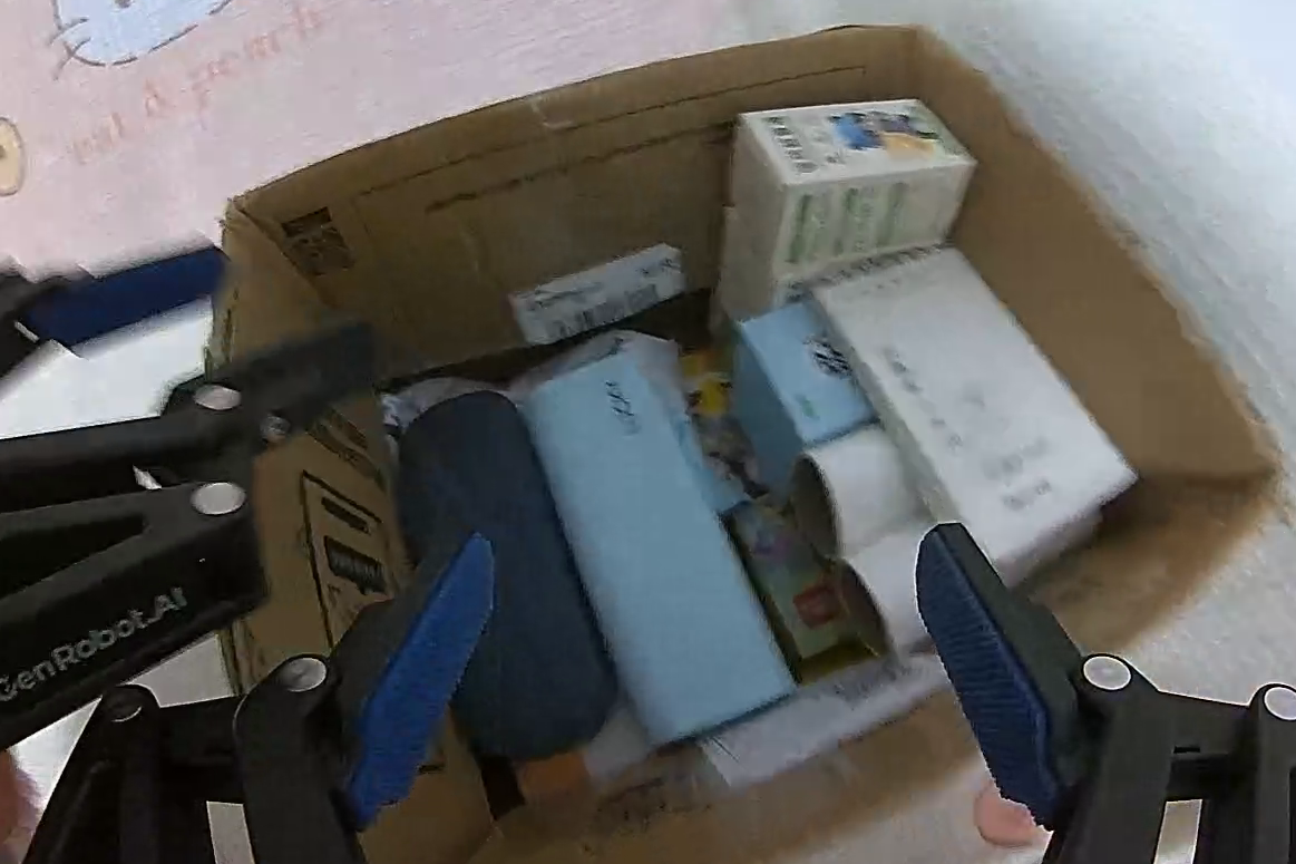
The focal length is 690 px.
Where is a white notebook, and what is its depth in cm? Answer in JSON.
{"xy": [975, 399], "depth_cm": 19.5}
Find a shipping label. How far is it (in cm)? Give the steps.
Location: (596, 293)
Opposite edges: (516, 323), (684, 269)
Size in pixels = √((684 − 516)² + (323 − 269)²) = 176 px
Physical size ≈ 7.4 cm
Distance from the camera = focal length × physical size / size in pixels = 690 × 7.4 / 176 = 29.0 cm
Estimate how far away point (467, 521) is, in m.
0.22
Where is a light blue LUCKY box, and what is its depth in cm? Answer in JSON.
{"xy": [652, 544], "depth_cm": 21.3}
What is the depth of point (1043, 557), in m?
0.18
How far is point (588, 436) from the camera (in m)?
0.23
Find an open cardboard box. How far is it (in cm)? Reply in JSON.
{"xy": [1187, 377], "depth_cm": 15.1}
